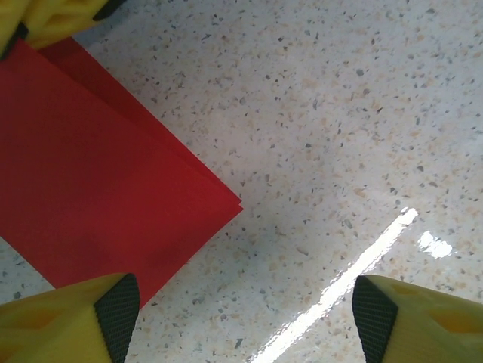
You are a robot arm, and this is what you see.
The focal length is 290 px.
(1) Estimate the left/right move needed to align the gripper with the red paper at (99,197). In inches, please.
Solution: left: 2.8 inches
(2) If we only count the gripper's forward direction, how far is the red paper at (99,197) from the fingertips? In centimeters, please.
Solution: 5.6 centimeters
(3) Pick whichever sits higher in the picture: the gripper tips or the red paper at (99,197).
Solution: the red paper at (99,197)
